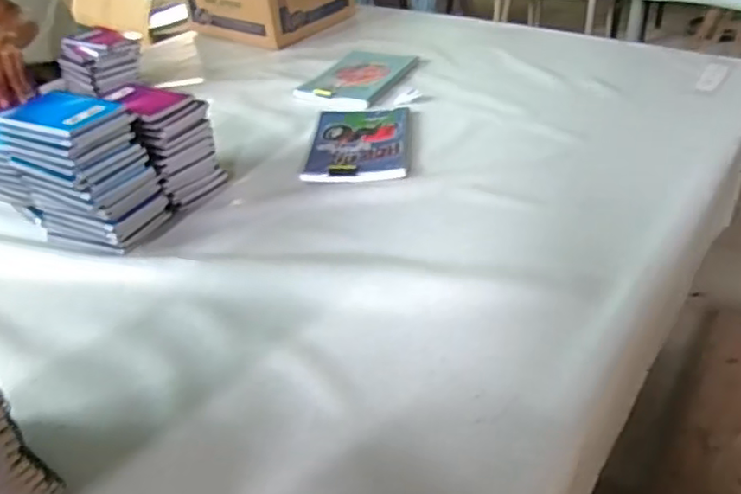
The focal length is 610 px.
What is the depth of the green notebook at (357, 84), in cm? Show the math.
Endpoints: (294, 92), (420, 60)
Real size ~ 25.1 cm
Size in pixels = sqrt((420 - 294)**2 + (92 - 60)**2) = 130 px
Depth = focal length * real size / size in pixels = 610 * 25.1 / 130 = 117.8 cm
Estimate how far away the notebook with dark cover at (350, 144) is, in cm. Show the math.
Endpoints: (309, 150), (412, 144)
Real size ~ 16.4 cm
Size in pixels = sqrt((412 - 309)**2 + (150 - 144)**2) = 103 px
Depth = focal length * real size / size in pixels = 610 * 16.4 / 103 = 97.1 cm
